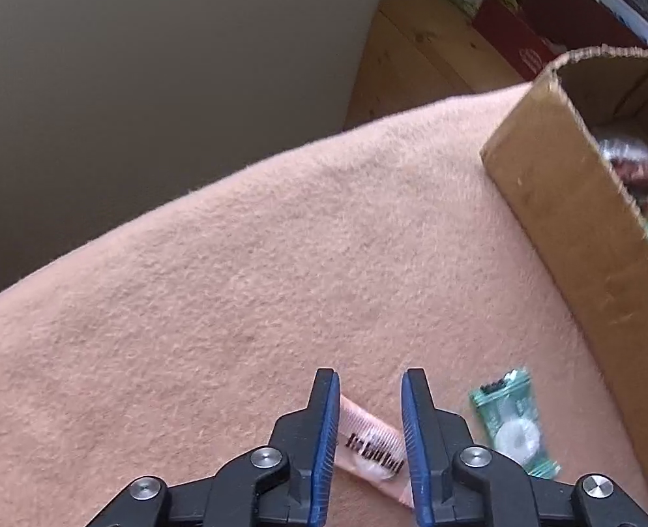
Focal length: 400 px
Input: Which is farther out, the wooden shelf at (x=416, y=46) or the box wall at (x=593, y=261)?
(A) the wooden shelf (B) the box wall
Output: (A)
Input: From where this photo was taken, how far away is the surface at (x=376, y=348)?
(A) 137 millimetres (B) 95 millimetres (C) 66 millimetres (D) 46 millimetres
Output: (A)
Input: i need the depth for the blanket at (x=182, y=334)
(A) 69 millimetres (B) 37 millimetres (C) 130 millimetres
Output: (C)
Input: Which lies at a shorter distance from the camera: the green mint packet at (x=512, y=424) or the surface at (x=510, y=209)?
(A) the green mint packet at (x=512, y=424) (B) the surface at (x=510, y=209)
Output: (A)
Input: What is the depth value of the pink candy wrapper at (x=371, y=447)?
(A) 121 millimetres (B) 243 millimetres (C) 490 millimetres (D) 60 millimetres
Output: (A)
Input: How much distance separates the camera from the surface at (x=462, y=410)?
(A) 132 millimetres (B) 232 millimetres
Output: (A)
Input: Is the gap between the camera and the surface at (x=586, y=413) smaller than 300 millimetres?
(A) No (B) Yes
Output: (B)
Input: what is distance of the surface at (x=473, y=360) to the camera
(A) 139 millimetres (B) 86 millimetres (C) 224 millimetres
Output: (A)
